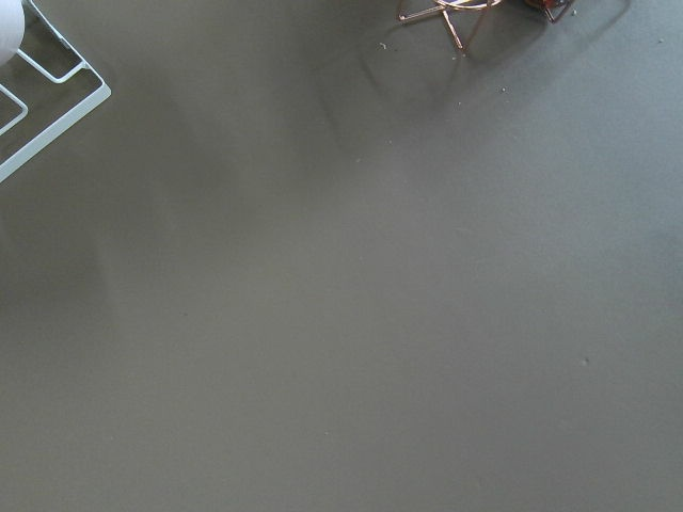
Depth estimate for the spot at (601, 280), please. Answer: 0.393m
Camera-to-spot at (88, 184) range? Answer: 0.378m
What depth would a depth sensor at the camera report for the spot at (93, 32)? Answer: 0.400m
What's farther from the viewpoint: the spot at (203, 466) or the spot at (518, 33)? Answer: the spot at (518, 33)
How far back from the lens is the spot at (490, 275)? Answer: 0.387m
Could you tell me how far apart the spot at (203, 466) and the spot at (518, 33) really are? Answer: 0.429m
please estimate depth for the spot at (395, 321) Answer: 0.376m
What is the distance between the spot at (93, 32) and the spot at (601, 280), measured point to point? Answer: 0.453m
